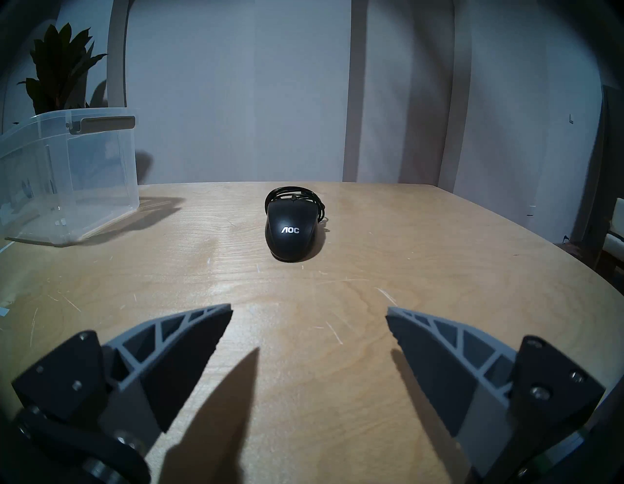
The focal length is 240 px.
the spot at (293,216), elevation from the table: 3.8 cm.
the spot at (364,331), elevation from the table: 0.0 cm.
